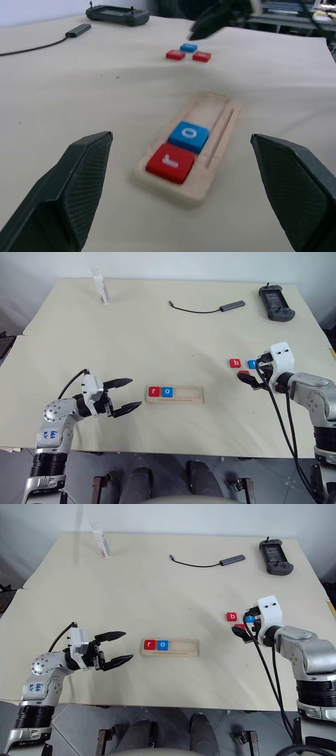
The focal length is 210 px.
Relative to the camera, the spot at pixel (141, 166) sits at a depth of 17.5 cm.
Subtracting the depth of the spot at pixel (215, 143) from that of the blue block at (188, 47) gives 22.9 cm.
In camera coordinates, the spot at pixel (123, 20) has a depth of 58.9 cm.
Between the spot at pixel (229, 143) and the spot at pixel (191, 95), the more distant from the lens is the spot at pixel (191, 95).
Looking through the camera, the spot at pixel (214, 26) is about 30.6 cm away.
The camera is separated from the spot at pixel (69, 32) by 46.6 cm.
